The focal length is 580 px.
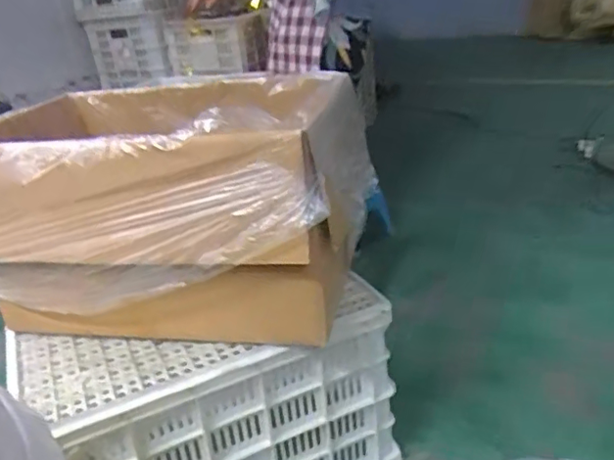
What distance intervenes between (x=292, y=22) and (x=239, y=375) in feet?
3.694

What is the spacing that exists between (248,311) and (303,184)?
26.1cm

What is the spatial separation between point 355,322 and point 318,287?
0.191 meters

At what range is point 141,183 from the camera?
86.2 cm

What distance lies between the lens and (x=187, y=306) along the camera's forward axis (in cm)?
98.6

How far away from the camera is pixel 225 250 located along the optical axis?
85.4 centimetres

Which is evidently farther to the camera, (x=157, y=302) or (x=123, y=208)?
(x=157, y=302)

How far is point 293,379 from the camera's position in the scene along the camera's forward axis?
1038 mm

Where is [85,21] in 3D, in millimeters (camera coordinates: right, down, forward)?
(-806, -761, 2086)

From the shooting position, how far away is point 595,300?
1.726 meters

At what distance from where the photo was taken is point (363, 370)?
3.576ft

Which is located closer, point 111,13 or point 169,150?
point 169,150

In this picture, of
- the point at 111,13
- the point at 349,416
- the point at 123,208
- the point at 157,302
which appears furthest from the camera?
the point at 111,13

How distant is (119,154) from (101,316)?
348 millimetres

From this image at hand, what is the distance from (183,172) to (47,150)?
0.229 meters

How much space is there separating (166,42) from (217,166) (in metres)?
1.281

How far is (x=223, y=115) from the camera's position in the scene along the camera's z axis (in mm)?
786

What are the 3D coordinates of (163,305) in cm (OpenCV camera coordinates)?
(-25.1, 13.2, 100.0)

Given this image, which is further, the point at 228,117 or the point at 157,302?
the point at 157,302

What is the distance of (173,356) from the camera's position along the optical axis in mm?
999

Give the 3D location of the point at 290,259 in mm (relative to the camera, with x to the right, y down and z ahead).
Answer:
(-25, 43, 844)

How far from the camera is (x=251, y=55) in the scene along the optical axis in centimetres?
196.7

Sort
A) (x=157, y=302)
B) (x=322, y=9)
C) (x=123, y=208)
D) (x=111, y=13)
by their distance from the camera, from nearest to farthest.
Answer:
(x=123, y=208) → (x=157, y=302) → (x=322, y=9) → (x=111, y=13)
